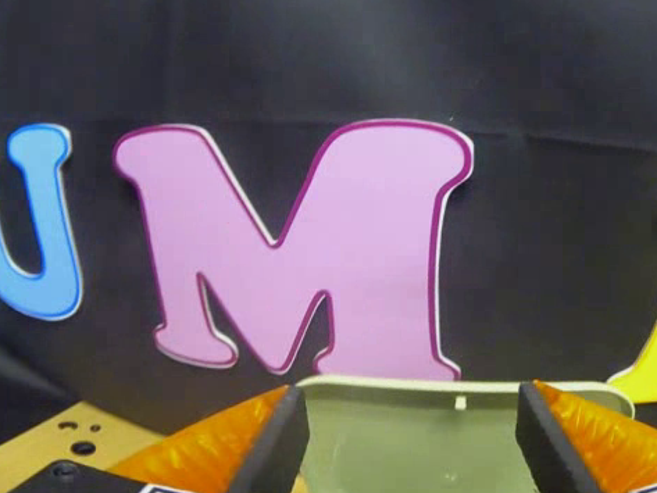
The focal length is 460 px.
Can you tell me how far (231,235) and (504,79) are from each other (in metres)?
0.28

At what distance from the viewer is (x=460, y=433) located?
0.659 feet

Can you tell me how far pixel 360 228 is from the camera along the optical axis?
1.223ft

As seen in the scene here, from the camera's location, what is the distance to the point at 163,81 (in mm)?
384

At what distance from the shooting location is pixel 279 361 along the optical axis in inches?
18.26

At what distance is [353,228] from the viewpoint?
0.38m

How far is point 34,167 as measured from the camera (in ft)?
1.53

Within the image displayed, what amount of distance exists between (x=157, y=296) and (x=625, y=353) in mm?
482

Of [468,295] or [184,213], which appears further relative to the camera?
[184,213]

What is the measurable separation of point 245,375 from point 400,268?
0.25m

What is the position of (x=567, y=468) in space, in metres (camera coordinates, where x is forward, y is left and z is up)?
(0.086, -0.054, -0.064)

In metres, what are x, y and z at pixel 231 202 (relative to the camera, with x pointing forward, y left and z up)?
(0.401, 0.088, 0.044)

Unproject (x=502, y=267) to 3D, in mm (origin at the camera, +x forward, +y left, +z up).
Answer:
(350, -140, -21)

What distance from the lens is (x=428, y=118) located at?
0.33 m

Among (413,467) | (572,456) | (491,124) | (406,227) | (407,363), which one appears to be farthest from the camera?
(407,363)

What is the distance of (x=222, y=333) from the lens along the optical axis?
1.553 feet

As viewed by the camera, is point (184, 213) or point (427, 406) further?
point (184, 213)

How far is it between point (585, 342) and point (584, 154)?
19.2 cm

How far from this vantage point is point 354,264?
1.272 feet

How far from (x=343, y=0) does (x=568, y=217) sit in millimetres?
268

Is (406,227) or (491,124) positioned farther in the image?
(406,227)

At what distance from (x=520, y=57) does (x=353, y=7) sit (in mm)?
139

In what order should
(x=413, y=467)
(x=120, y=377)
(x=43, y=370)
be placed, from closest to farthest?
(x=413, y=467), (x=120, y=377), (x=43, y=370)
